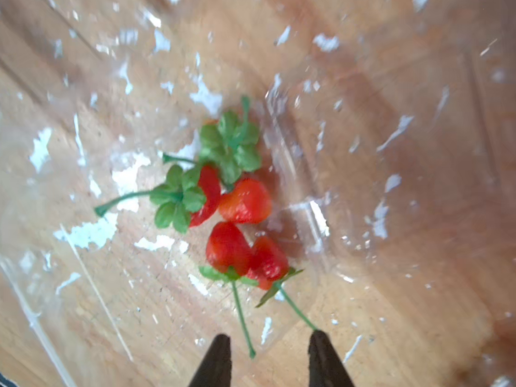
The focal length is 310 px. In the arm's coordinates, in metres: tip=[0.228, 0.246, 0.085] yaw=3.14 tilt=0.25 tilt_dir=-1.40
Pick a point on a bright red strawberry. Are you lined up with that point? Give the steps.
Bright red strawberry: pixel (245, 205)
Going straight down, the gripper lands at: (280, 264)
Gap right in the picture ≈ -0.016 m
Gap up in the picture ≈ 0.029 m
Picture right, in the arm's axes = (cos(yaw), sin(yaw)) = (cos(3.14), sin(3.14)) = (-1.000, 0.002)
Picture up, in the arm's axes = (-sin(yaw), cos(yaw)) = (-0.002, -1.000)
Move = gap right × picture right + gap up × picture up = -0.016 × (-1.000, 0.002) + 0.029 × (-0.002, -1.000) = (0.016, -0.029) m
New position = tip + move = (0.228, 0.246) + (0.016, -0.029) = (0.244, 0.217) m
Length of the move = √(0.016² + (-0.029)²) = 0.033 m
Lined up (within 0.02 m)? 0.033 ≥ 0.02, so no
